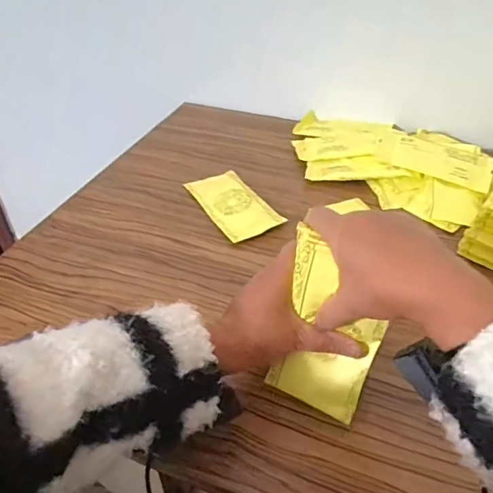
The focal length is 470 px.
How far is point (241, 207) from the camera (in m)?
0.694
